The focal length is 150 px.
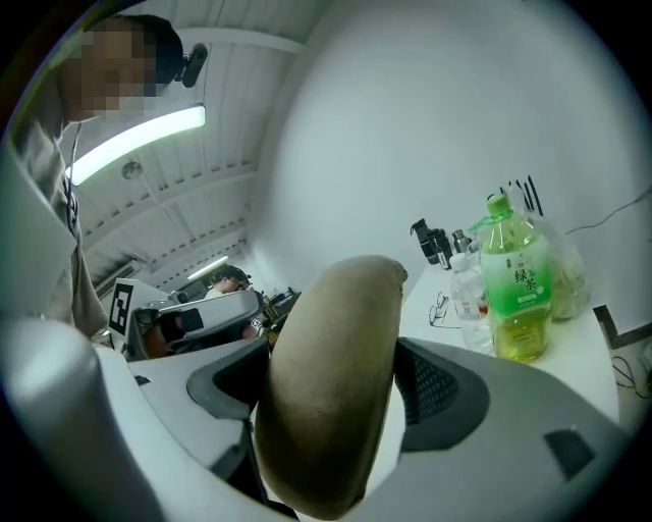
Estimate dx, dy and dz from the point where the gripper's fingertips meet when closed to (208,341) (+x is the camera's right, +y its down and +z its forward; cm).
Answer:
(-11.2, 2.1, 1.2)

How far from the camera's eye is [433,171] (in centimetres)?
66.4

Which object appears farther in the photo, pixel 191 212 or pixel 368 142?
pixel 191 212

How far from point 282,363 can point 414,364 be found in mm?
68

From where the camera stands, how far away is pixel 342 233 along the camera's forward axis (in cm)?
141.3

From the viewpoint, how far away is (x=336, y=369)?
61 millimetres

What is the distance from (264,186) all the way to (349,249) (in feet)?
5.533

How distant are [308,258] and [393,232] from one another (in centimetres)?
130.7

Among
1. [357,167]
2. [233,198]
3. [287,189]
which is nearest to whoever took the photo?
[357,167]

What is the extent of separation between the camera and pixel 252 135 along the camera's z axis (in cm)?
149.3

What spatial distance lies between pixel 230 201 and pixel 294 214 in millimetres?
1775

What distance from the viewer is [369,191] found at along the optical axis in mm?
1009

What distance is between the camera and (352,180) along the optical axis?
3.456 ft

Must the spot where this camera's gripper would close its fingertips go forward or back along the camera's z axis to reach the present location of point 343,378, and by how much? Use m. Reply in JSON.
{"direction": "back", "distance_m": 0.047}

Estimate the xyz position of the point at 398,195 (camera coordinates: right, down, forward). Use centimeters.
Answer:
(43.8, -44.2, 87.7)

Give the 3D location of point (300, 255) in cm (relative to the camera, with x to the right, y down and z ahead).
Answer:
(-43.2, -14.3, 223.5)

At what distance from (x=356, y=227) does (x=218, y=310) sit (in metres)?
1.244

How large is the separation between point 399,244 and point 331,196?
70.4 centimetres

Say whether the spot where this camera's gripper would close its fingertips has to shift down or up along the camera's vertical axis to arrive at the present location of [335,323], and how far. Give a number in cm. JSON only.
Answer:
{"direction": "up", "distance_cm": 2.4}

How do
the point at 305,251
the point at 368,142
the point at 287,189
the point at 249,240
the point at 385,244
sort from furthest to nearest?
the point at 249,240
the point at 305,251
the point at 287,189
the point at 385,244
the point at 368,142

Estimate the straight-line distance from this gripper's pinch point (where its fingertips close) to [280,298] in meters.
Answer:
3.798

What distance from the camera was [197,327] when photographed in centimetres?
10.3

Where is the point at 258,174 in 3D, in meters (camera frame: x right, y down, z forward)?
(-1.094, -1.390, 2.047)

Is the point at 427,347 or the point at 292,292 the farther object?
the point at 292,292

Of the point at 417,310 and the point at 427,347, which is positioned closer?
the point at 427,347

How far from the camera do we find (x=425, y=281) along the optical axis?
671 mm

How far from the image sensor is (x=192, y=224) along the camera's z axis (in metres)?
2.382
